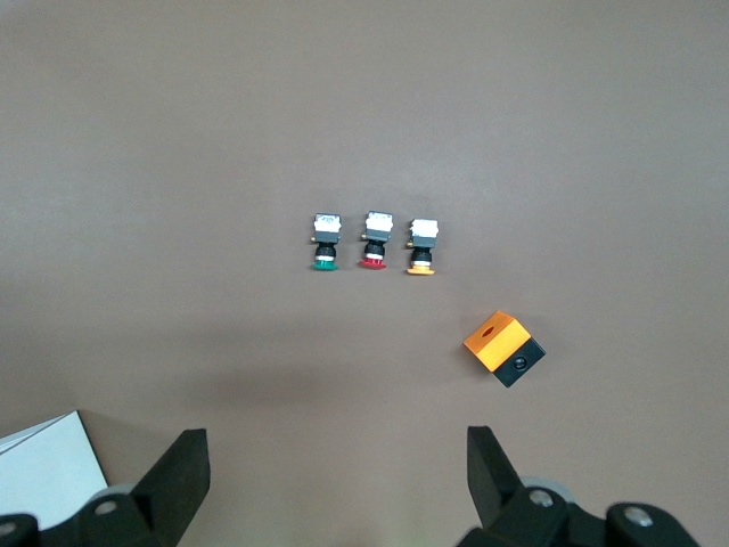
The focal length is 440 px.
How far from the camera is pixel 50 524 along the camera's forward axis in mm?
541

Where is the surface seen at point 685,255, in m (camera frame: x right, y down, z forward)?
(0.474, -0.029, 0.651)

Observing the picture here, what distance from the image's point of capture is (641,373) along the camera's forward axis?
2.184 feet

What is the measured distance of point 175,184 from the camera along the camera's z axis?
63.0cm

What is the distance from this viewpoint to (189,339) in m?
0.649

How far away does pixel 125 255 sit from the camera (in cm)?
63.7

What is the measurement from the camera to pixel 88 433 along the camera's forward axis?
65.9 centimetres

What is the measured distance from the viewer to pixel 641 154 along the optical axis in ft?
2.092

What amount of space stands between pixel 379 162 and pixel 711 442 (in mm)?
666

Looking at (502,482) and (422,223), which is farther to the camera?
(422,223)

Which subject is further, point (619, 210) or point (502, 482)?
point (619, 210)

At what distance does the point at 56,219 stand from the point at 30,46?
0.789 ft

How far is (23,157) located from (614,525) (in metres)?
0.790

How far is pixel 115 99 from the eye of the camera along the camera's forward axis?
619mm

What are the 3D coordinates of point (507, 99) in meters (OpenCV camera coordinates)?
(0.201, -0.252, 0.628)

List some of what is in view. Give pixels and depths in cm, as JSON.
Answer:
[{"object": "green-capped button", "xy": [325, 243], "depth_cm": 62.1}]

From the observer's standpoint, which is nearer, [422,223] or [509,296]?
[422,223]

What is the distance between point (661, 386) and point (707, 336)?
0.103 m
